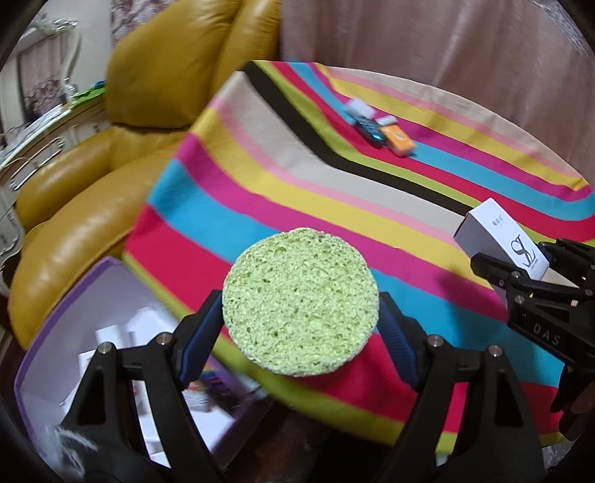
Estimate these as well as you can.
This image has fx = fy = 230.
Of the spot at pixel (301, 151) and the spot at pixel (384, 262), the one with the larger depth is the spot at pixel (301, 151).
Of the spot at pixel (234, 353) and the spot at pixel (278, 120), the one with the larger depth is the spot at pixel (278, 120).
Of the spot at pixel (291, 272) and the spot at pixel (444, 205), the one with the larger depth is the spot at pixel (444, 205).
